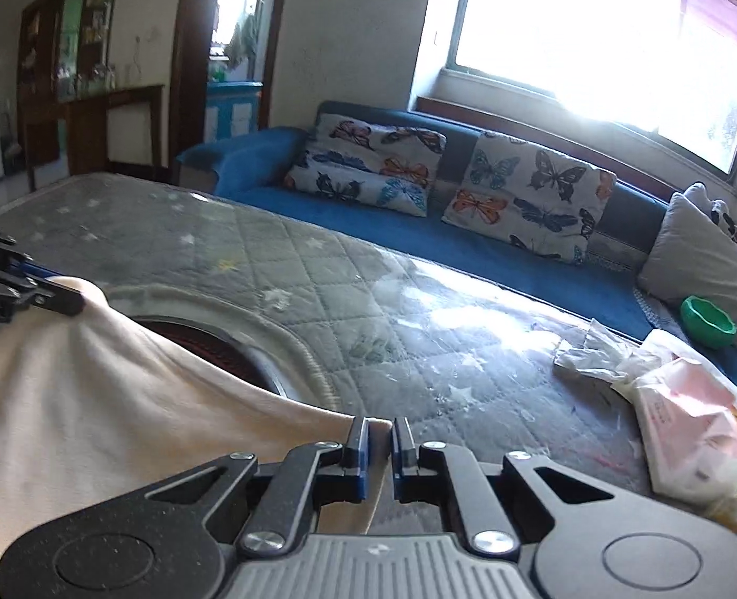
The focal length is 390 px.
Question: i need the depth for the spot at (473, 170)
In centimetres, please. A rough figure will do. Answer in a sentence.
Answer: The estimated depth of the spot at (473, 170) from the camera is 156 cm.

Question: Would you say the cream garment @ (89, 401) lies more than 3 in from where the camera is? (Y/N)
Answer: Y

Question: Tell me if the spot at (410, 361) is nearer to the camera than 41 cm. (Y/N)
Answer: Y

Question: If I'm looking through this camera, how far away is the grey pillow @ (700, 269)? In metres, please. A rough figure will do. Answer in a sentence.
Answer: From where the picture was taken, the grey pillow @ (700, 269) is about 1.22 m away.

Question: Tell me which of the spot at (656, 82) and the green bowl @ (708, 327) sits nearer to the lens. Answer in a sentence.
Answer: The spot at (656, 82) and the green bowl @ (708, 327) differ in depth, and the closer of them is the green bowl @ (708, 327).

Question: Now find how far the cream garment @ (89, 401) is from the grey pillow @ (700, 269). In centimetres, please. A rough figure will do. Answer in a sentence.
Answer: The estimated distance from the cream garment @ (89, 401) to the grey pillow @ (700, 269) is 188 cm.

